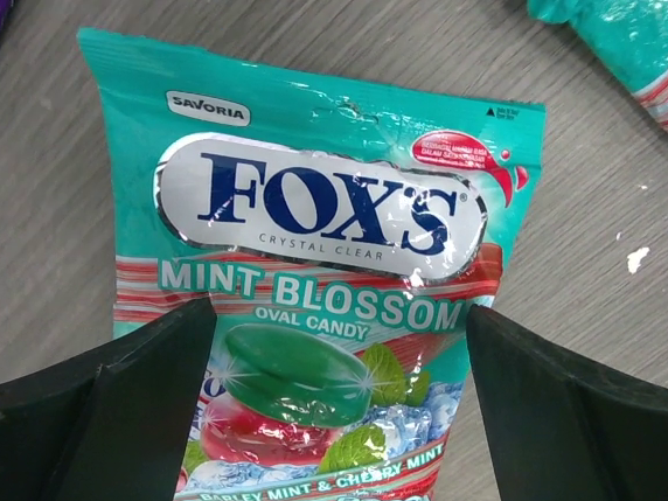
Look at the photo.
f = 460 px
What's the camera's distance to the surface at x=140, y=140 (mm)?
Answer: 125
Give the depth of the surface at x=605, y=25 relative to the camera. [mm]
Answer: 120
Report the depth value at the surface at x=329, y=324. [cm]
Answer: 13.8
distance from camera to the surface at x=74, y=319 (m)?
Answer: 0.168
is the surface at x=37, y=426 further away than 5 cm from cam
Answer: Yes.
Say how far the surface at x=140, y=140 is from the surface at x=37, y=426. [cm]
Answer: 8.2
